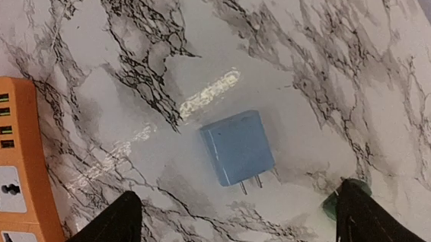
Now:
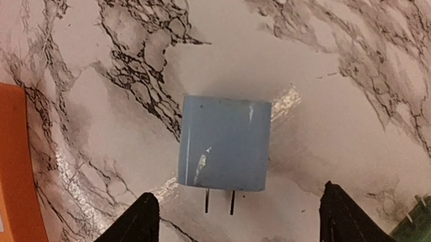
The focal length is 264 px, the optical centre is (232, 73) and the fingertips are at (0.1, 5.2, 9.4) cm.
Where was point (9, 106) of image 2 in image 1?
[25, 100]
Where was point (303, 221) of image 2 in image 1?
[261, 190]
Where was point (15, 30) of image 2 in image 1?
[19, 23]
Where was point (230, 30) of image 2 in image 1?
[216, 47]
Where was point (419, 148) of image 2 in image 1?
[346, 144]
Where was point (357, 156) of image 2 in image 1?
[300, 146]
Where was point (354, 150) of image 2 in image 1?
[298, 141]
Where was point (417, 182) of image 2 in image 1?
[343, 167]
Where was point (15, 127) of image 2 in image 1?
[30, 118]
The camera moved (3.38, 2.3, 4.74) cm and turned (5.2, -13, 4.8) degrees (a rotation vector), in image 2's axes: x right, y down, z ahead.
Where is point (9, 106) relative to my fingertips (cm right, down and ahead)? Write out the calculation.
Same point in image 1: (25, 100)
Lens distortion: too large to triangulate
Estimated depth ≈ 12.4 cm
Right of the camera ≈ -14.1 cm
Down from the camera ≈ 2.1 cm
Offset = (right, down, depth) - fingertips = (-14.1, 2.1, 12.4) - (0.1, 5.2, 9.4) = (-14.2, -3.1, 3.0) cm
Between the fingers? no
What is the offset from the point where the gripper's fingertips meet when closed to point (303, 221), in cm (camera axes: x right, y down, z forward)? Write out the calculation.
Same point in image 1: (261, 190)
Lens distortion: too large to triangulate
Estimated depth ≈ 12.8 cm
Right of the camera ≈ 4.0 cm
Down from the camera ≈ 8.3 cm
Offset = (right, down, depth) - fingertips = (4.0, 8.3, 12.8) - (0.1, 5.2, 9.4) = (3.9, 3.1, 3.4) cm
Between the fingers? no
